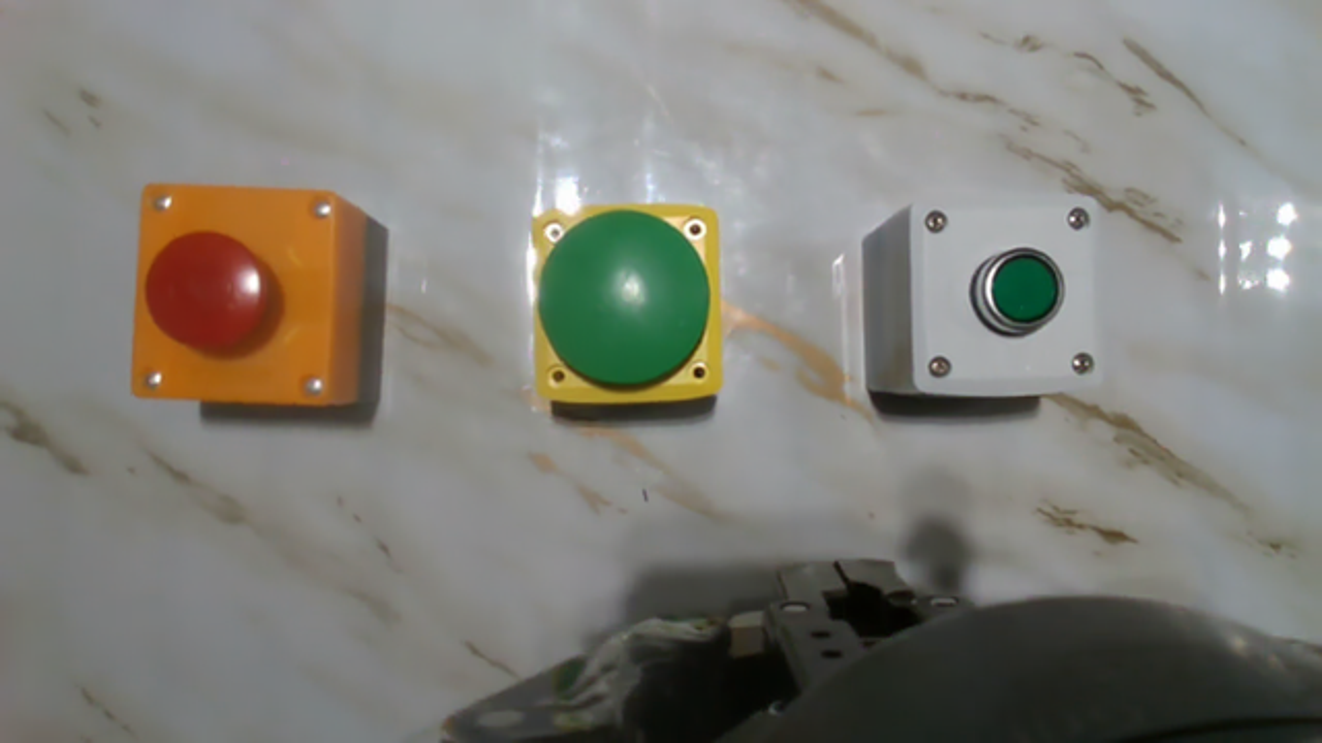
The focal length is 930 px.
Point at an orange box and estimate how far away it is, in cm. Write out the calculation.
Position in the image: (300, 228)
Opposite edges: (244, 403), (255, 189)
Size in the image = sqrt((255 - 244)**2 + (403 - 189)**2) = 214 px
Actual size ~ 7.8 cm
Distance from the camera = focal length * actual size / size in the image = 930 * 7.8 / 214 = 33.9 cm
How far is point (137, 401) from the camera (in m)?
0.402
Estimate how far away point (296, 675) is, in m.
0.402
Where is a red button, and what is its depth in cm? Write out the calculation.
Position in the image: (209, 289)
Opposite edges: (182, 340), (232, 239)
Size in the image = sqrt((232 - 182)**2 + (340 - 239)**2) = 113 px
Actual size ~ 3.9 cm
Distance from the camera = focal length * actual size / size in the image = 930 * 3.9 / 113 = 32.1 cm
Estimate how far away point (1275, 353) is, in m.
0.420
